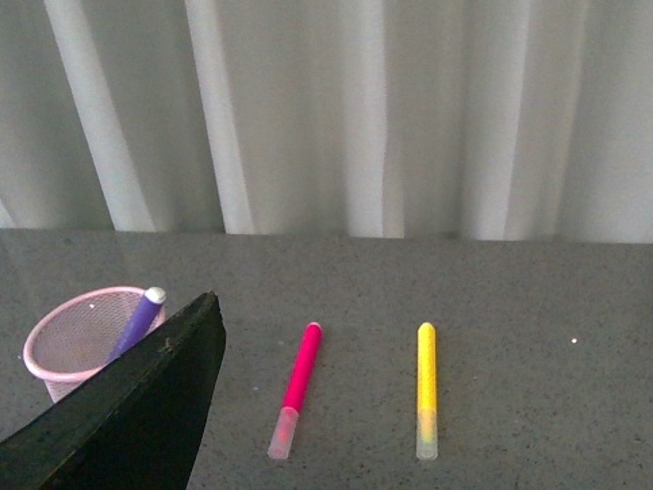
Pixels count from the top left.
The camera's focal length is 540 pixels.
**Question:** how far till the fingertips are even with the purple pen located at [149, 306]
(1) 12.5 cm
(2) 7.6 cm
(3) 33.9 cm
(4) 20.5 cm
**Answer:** 4

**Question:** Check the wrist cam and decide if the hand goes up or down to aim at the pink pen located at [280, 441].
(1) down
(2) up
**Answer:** 1

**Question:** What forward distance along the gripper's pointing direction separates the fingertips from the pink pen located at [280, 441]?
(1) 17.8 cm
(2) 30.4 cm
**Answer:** 1

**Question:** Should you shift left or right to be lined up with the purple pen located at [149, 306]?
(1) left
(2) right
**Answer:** 1

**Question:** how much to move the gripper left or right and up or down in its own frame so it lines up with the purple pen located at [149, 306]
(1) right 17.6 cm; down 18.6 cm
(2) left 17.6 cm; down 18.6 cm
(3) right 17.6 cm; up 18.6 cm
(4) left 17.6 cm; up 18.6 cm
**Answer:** 2

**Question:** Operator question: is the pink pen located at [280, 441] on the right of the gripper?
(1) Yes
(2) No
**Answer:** 2

